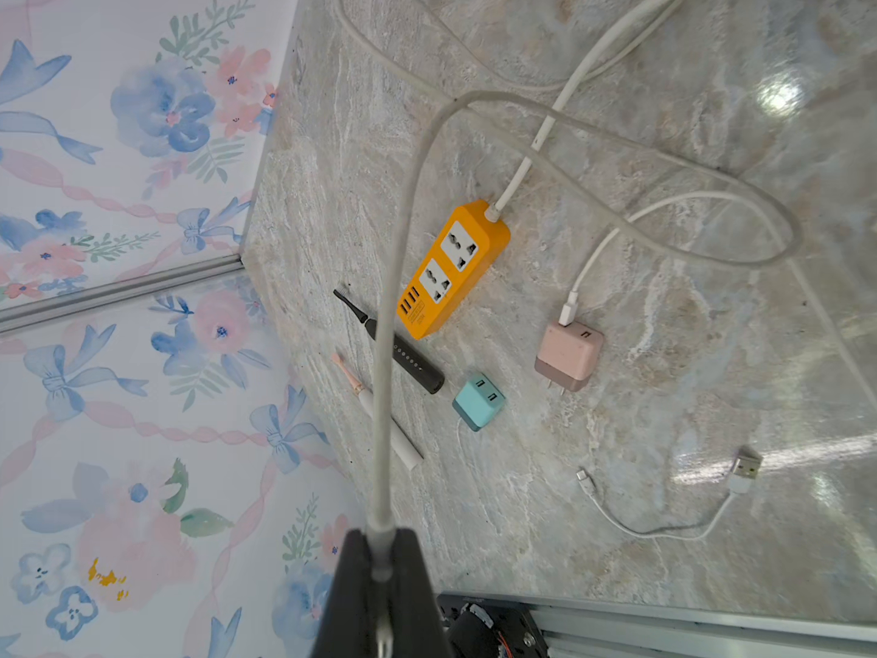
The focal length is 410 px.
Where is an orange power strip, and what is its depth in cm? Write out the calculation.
Location: (470, 244)
Opposite edges: (427, 252), (472, 287)
Size in the image = sqrt((472 - 427)^2 + (287 - 252)^2) = 57 px
Real size ≈ 5.6 cm
Depth = focal length * real size / size in the image = 410 * 5.6 / 57 = 40.3 cm
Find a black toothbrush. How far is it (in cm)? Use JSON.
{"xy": [405, 355], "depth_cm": 51.7}
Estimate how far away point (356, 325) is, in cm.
62.0
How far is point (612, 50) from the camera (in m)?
0.275
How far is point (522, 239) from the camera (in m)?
0.365
